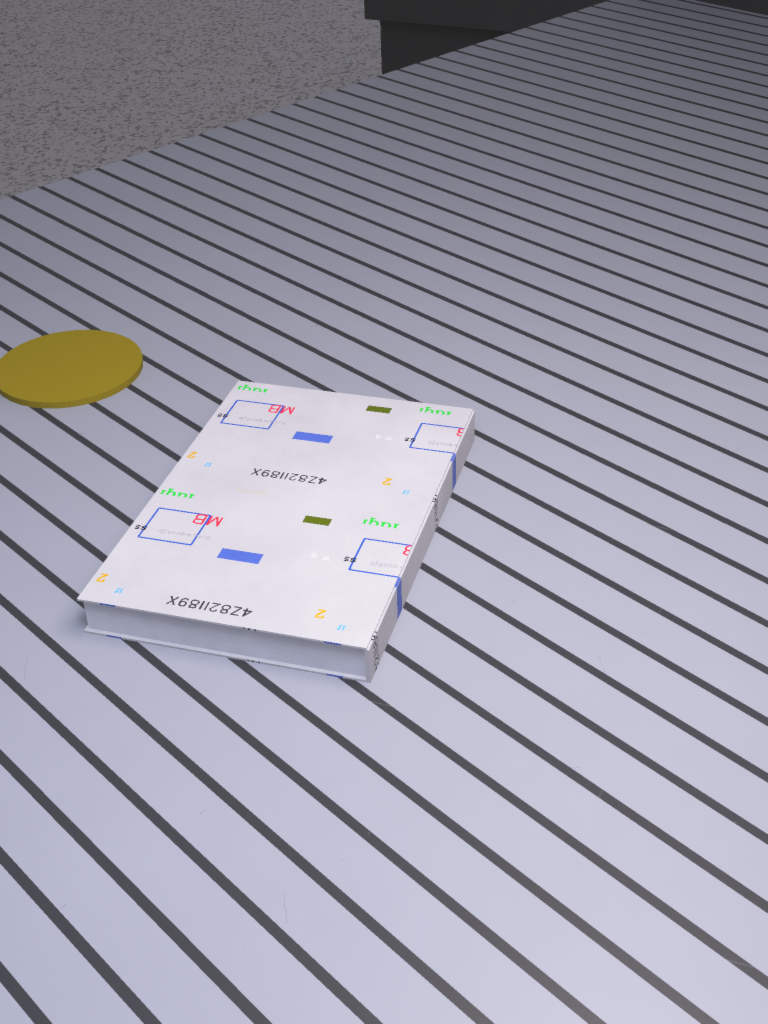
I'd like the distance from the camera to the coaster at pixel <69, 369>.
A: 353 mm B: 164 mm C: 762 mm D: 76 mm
C: 762 mm
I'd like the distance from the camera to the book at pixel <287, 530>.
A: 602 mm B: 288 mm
A: 602 mm
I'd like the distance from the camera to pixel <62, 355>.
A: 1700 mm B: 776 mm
B: 776 mm
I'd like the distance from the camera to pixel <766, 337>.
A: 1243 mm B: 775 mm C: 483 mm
B: 775 mm
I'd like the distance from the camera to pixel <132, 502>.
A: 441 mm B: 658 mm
B: 658 mm
